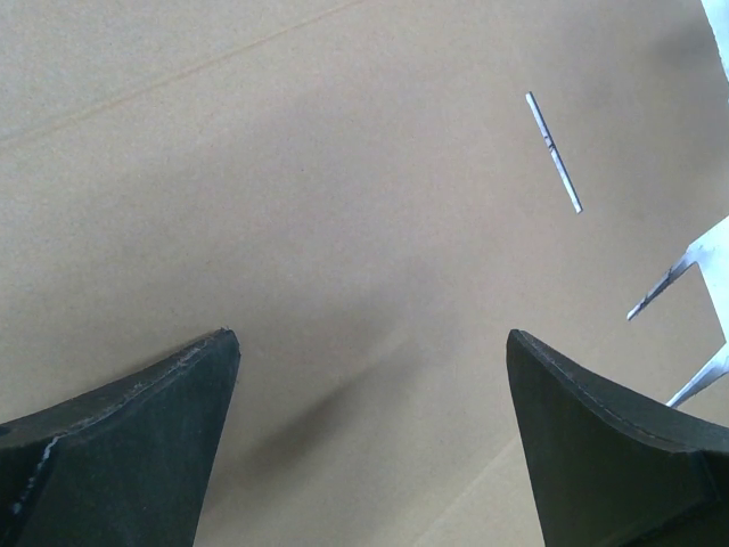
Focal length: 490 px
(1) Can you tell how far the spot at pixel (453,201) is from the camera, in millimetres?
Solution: 194 mm.
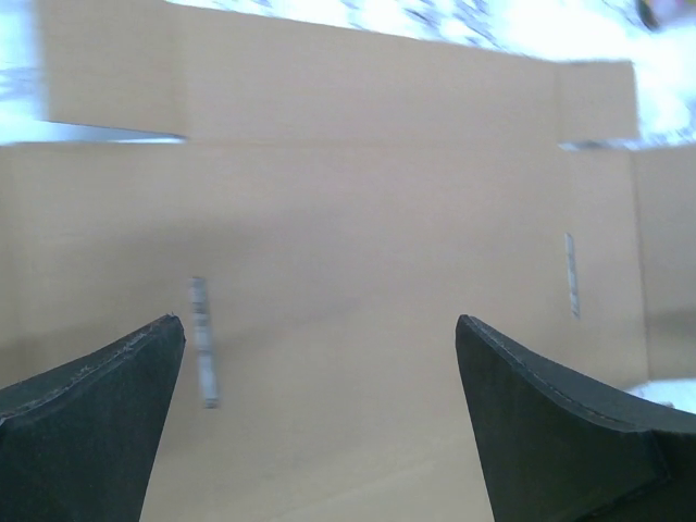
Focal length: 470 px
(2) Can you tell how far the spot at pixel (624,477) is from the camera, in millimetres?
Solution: 63 mm.
